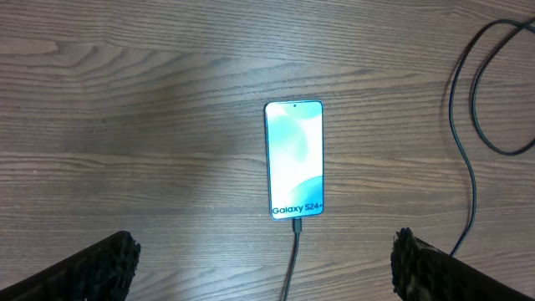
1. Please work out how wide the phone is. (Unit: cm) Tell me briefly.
Approximately 7.4 cm.
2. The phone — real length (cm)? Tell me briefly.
I'd guess 15.6 cm.
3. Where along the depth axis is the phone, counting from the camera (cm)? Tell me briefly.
Around 35.7 cm.
